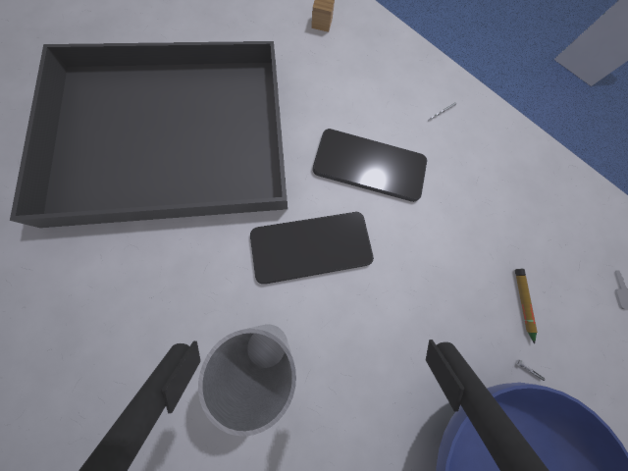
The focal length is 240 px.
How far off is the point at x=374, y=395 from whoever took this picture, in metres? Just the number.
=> 0.270
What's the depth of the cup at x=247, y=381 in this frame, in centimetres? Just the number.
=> 22.8
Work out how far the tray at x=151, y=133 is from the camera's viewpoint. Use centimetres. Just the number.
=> 32.4
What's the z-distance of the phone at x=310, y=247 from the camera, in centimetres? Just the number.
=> 29.6
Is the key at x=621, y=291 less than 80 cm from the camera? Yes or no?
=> Yes
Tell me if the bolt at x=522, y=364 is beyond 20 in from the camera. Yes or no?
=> No
